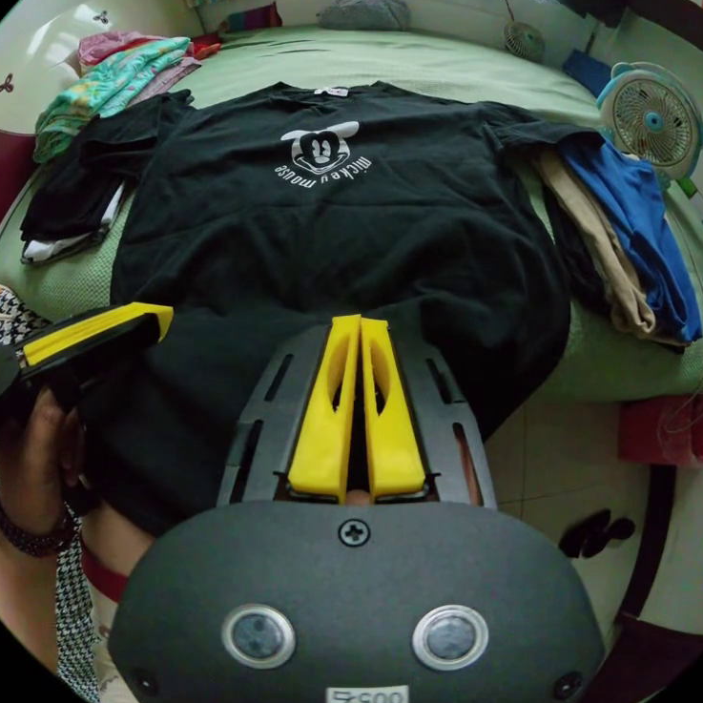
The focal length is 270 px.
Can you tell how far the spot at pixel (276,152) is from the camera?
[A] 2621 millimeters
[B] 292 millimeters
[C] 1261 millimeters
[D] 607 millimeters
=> B
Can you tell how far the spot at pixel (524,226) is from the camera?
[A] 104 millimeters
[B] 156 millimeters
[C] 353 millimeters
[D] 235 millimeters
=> D
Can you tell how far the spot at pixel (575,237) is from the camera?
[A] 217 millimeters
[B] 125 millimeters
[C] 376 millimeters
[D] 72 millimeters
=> A
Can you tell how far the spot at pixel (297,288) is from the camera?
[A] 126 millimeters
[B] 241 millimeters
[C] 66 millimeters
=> B
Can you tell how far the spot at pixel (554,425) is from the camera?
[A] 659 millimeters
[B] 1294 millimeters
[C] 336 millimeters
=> A
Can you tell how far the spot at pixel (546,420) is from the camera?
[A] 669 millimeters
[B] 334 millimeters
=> A
